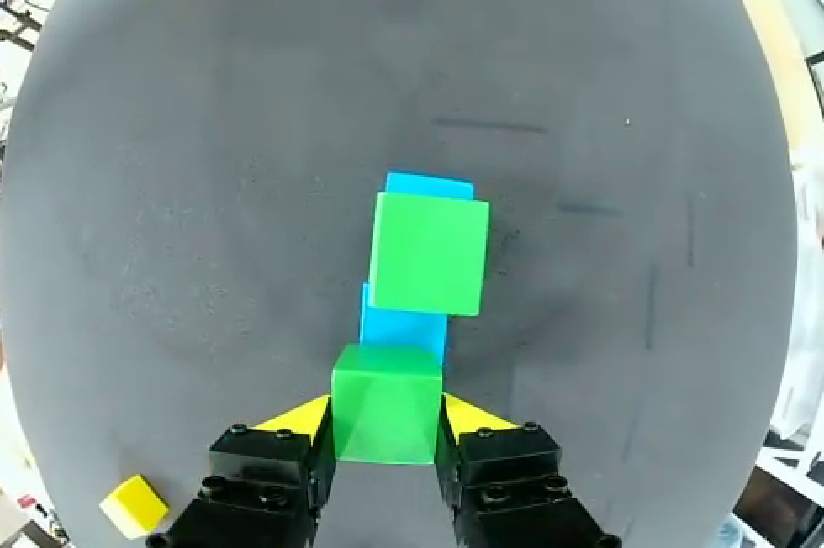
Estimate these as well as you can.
**What would you say the width of the placed green cube near <429, 241> is? A rough figure will do.**
About 3 centimeters

